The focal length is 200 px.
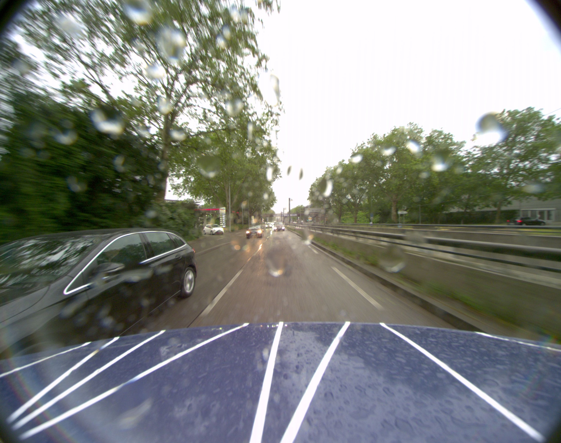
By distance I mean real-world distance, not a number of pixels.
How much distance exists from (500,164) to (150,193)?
50773 millimetres

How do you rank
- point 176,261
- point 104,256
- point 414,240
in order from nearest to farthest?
point 104,256 → point 176,261 → point 414,240

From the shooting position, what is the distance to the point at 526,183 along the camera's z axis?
29.6 m

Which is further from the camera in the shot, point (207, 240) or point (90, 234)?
point (207, 240)

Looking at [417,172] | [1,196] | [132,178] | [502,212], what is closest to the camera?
[1,196]

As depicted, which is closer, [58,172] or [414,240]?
[58,172]

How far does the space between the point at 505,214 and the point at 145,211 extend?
5571 centimetres

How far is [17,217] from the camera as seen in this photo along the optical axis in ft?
26.3

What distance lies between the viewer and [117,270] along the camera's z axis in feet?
9.14

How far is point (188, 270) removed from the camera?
4261 mm

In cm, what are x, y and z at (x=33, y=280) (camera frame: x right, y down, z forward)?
(-365, 84, 290)

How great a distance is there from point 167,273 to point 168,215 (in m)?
12.7

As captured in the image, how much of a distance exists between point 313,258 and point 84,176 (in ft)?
38.0

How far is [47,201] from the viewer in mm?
7645

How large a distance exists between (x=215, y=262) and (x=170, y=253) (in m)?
5.01

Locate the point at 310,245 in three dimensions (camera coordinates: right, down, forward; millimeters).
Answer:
(1947, 1514, 13526)

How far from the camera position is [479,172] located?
32.8 meters

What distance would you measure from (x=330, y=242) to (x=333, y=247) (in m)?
0.74

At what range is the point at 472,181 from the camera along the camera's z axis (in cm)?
3256

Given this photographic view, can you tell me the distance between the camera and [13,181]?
6.84 m

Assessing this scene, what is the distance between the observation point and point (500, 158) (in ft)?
104

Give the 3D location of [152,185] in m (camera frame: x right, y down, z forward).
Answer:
(-8.08, -2.42, 12.31)

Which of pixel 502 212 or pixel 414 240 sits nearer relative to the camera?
pixel 414 240
